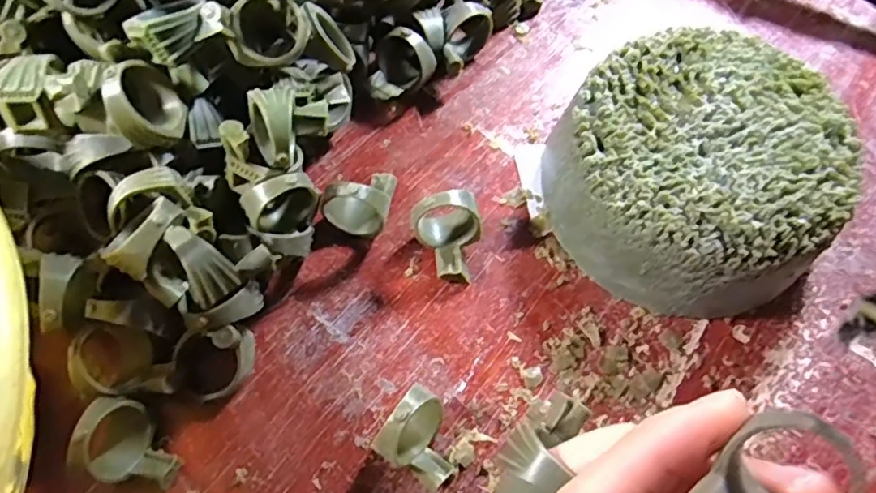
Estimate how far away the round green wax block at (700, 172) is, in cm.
22.5
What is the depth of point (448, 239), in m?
0.209
